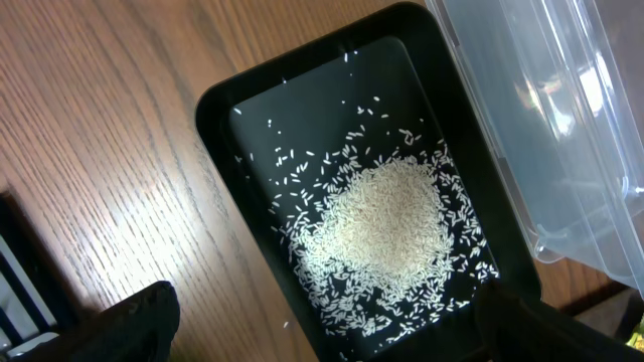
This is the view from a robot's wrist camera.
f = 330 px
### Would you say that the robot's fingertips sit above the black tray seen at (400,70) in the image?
No.

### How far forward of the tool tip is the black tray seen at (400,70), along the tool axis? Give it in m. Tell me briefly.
0.211 m more.

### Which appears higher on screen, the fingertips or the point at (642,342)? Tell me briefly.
The fingertips are higher in the picture.

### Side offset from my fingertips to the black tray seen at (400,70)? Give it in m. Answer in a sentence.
It comes to 0.063 m to the right.

